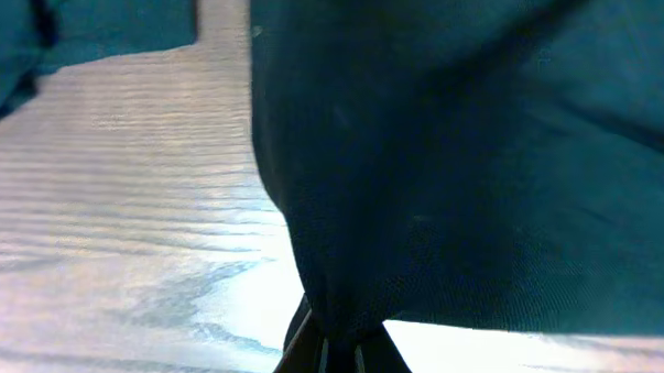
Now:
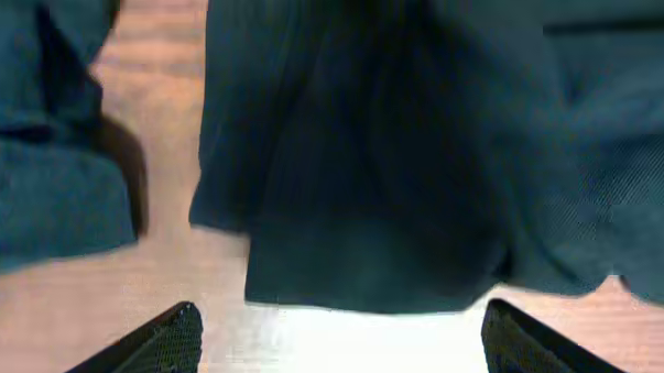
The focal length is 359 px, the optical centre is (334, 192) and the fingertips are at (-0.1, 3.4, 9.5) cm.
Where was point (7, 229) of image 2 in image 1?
[89, 22]
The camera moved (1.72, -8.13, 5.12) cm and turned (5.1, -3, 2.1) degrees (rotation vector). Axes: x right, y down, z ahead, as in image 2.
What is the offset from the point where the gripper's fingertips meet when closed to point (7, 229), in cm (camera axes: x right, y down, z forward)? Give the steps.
Same point in image 1: (89, 22)
Lens distortion: small
Corrected for the turn = (89, 22) rotated by (-5.1, 3, -2.1) degrees = (118, 72)
Shift in y = 72 − 229 = -157 px
Pixels from centre = 72 − 192 = -120 px
Depth = (focal length × move down − pixels from centre × move ahead) ÷ shift = (359 × (-8.13) − (-120) × 5.12) ÷ (-157) = (-2918.67 − (-614.4)) ÷ (-157) = -2304.27 ÷ (-157) = 14.7 cm
Right of the camera ≈ -13.6 cm
Down from the camera ≈ 1.6 cm
Offset = (right, down, depth) − fingertips = (-13.6, 1.6, 14.7) − (-0.1, 3.4, 9.5) = (-13.5, -1.8, 5.2) cm
Between the fingers? no
